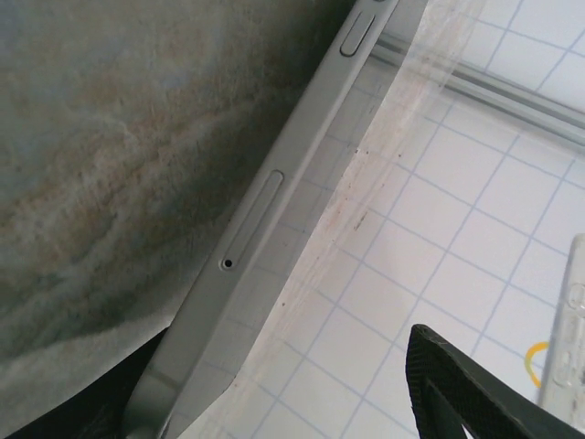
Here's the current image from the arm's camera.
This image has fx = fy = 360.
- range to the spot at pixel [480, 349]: 441mm
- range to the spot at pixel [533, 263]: 457mm
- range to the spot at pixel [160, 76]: 55mm
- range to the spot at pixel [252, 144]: 93mm
